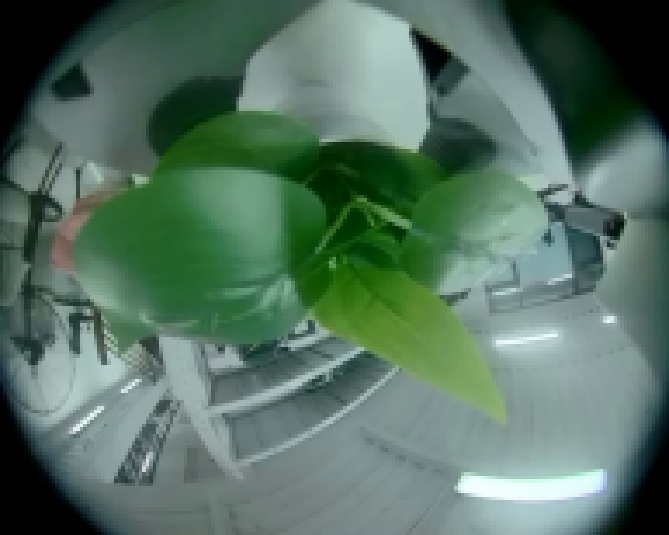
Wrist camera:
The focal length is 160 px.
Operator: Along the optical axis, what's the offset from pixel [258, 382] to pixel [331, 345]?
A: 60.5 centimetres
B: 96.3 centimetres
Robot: A
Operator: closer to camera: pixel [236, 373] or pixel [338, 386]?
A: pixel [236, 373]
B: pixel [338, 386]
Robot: A
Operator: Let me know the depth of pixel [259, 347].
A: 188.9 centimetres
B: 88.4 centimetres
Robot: B
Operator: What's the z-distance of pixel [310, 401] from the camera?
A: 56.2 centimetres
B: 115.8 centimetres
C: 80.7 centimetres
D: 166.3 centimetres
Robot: B
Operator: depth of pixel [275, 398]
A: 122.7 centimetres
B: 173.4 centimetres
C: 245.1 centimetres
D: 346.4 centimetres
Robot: A
